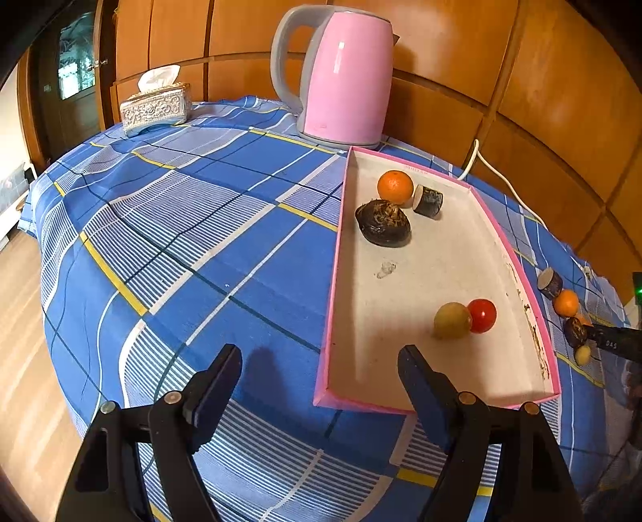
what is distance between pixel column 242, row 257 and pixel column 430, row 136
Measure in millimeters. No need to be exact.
Best guess: 472 mm.
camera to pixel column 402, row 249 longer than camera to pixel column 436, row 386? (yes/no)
Yes.
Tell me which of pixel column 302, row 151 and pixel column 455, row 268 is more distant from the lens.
Probably pixel column 302, row 151.
